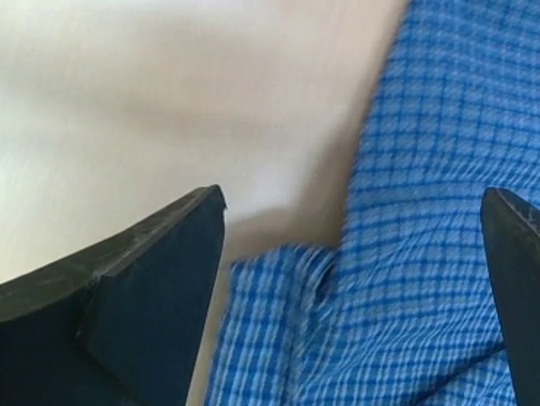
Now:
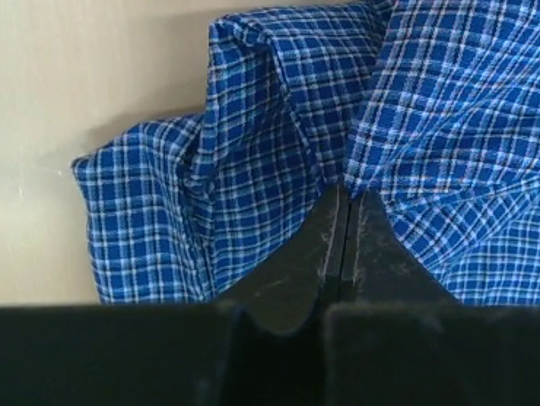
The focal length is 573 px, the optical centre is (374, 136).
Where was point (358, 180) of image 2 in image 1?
moved
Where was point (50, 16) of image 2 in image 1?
out of view
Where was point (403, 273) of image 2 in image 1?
on the gripper
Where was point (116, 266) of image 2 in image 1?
moved
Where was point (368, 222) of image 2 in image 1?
on the gripper
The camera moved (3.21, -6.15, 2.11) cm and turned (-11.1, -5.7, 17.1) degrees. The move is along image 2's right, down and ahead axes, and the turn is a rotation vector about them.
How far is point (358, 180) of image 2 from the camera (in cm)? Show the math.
In image 1: it moved, so can't triangulate
Depth by eye ≈ 14.6 cm
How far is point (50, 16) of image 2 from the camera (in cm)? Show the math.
In image 1: out of view, so can't triangulate
Depth by eye ≈ 16.9 cm
